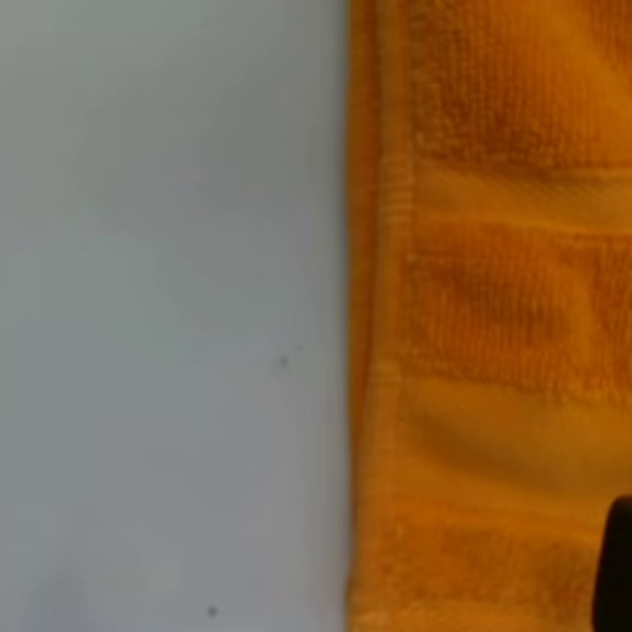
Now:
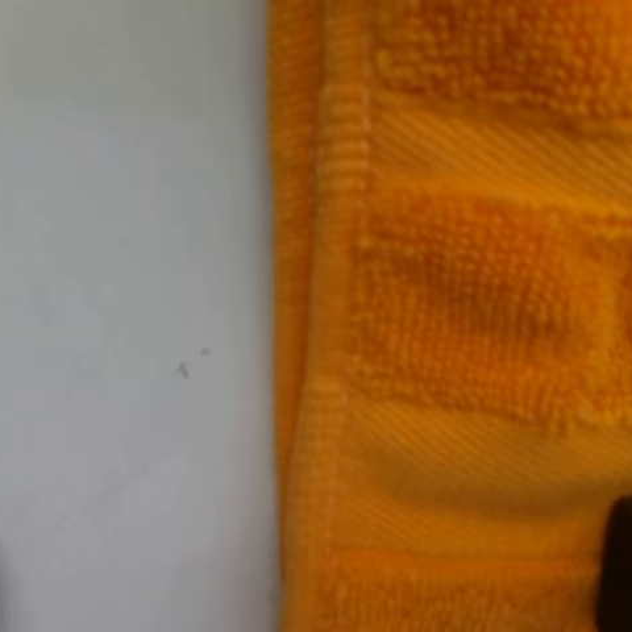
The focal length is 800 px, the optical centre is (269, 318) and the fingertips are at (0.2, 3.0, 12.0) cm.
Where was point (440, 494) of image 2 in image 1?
[471, 452]
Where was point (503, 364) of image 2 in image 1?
[511, 345]
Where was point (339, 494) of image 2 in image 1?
[396, 452]
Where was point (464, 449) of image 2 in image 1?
[486, 414]
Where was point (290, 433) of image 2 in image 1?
[360, 407]
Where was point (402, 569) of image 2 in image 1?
[444, 515]
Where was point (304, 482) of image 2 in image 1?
[370, 443]
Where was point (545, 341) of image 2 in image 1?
[539, 327]
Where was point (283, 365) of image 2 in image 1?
[355, 354]
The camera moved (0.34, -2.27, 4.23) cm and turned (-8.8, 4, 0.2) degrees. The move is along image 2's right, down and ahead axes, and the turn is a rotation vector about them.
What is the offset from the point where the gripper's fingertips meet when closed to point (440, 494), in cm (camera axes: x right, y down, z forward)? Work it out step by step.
Match in image 1: (471, 452)
Lens distortion: small
Without the rotation = (471, 452) rotated by (8.8, -4, -0.2) degrees = (410, 326)
Disparity in y = 326 - 494 = -168 px
Pixels from centre = 326 - 318 = 8 px
Depth = (focal length * move down - pixels from centre * move ahead) / disparity = (800 * (-2.27) - 8 * 4.23) / (-168) = (-1816 - 33.84) / (-168) = -1849.84 / (-168) = 11.0 cm
Right of the camera = (x - centre x) * depth / focal length = (440 - 269) * 11.0 / 800 = 2.4 cm
Down from the camera = (y - centre y) * depth / focal length = (494 - 318) * 11.0 / 800 = 2.4 cm
Offset = (right, down, depth) - fingertips = (2.4, 2.4, 11.0) - (0.2, 3.0, 12.0) = (2.2, -0.6, -1.0) cm
Between the fingers? maybe
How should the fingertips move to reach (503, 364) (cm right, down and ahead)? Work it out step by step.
Match in image 1: (511, 345)
Lens distortion: small
Without the rotation = (511, 345) rotated by (8.8, -4, -0.2) degrees = (452, 222)
Disparity in y = 222 - 364 = -142 px
Pixels from centre = 222 - 318 = -96 px
Depth = (focal length * move down - pixels from centre * move ahead) / disparity = (800 * (-2.27) - (-96) * 4.23) / (-142) = (-1816 - (-406.08)) / (-142) = -1409.92 / (-142) = 9.9 cm
Right of the camera = (x - centre x) * depth / focal length = (503 - 269) * 9.9 / 800 = 2.9 cm
Down from the camera = (y - centre y) * depth / focal length = (364 - 318) * 9.9 / 800 = 0.6 cm
Offset = (right, down, depth) - fingertips = (2.9, 0.6, 9.9) - (0.2, 3.0, 12.0) = (2.7, -2.4, -2.1) cm
Between the fingers? no
